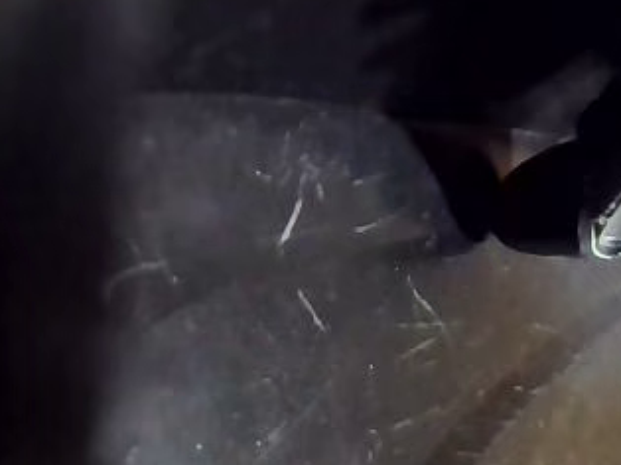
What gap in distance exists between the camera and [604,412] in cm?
11.4

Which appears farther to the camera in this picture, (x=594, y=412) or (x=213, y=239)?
(x=594, y=412)

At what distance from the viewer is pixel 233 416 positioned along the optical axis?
8.8 centimetres

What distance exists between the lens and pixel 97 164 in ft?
0.252

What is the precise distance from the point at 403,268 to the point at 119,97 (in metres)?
0.050

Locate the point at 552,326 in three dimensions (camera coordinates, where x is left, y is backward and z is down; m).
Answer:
(-0.047, -0.110, 0.018)

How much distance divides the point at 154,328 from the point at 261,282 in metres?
0.015

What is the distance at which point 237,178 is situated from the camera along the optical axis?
0.085 metres

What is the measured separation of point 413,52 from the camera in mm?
88

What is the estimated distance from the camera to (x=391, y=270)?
9.7 cm

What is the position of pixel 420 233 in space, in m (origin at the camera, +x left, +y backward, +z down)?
(-0.018, -0.097, 0.000)

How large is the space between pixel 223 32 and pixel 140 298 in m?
0.040

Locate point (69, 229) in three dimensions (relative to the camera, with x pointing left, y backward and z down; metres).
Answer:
(0.028, -0.074, 0.000)

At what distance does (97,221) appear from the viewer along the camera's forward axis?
0.076 metres

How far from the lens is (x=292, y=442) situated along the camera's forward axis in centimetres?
9.0

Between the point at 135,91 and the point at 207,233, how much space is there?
0.067ft

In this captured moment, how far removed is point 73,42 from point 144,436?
0.165ft

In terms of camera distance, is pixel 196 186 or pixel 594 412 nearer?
pixel 196 186

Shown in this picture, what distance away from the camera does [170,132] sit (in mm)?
83
